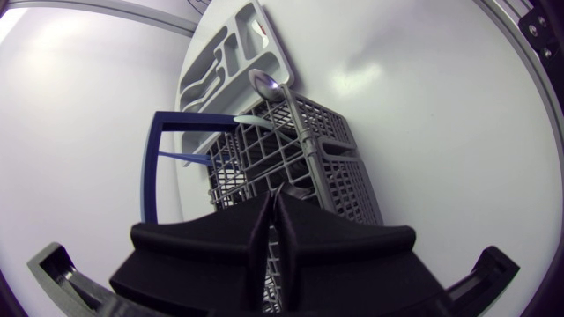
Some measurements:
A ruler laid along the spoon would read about 4 cm.
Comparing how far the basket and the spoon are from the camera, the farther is the basket.
